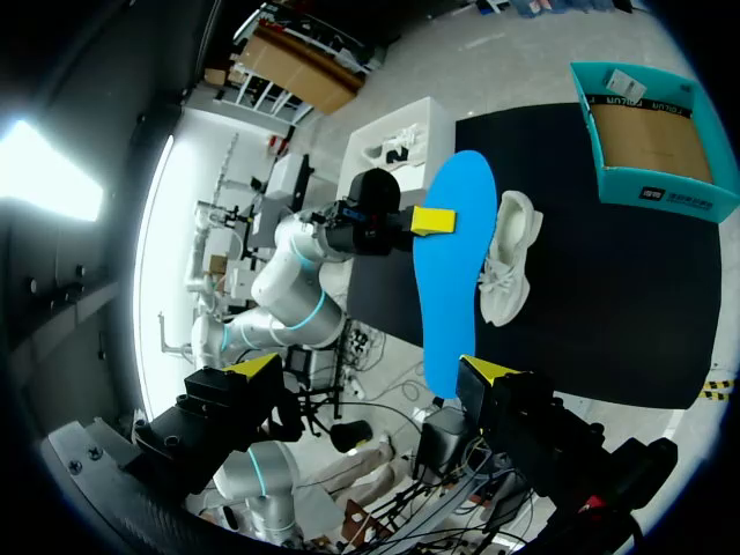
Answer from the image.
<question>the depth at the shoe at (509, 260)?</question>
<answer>0.44 m</answer>
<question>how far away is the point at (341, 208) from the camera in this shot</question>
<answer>0.25 m</answer>
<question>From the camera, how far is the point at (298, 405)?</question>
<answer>2.02 m</answer>
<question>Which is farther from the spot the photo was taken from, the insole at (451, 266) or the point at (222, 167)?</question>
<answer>the point at (222, 167)</answer>
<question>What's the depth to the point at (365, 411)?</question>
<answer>1.84 m</answer>
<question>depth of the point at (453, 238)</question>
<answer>0.22 m</answer>
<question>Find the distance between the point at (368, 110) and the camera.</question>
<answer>2.50 m</answer>
